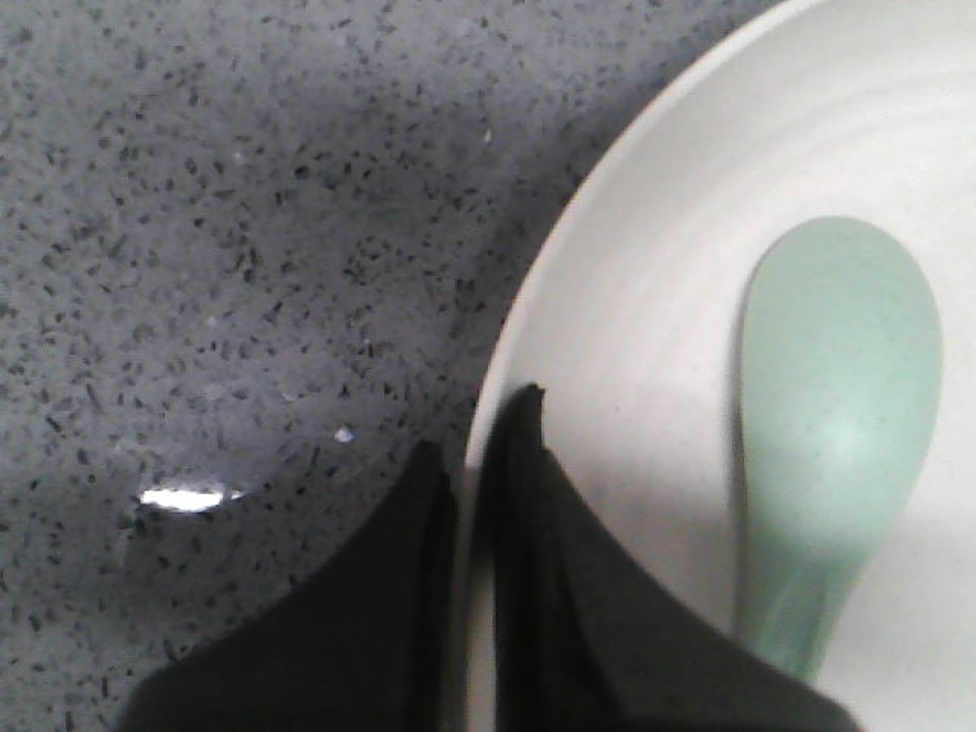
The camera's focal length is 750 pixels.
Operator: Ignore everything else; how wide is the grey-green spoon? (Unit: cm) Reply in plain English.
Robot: It measures about 3.7 cm.
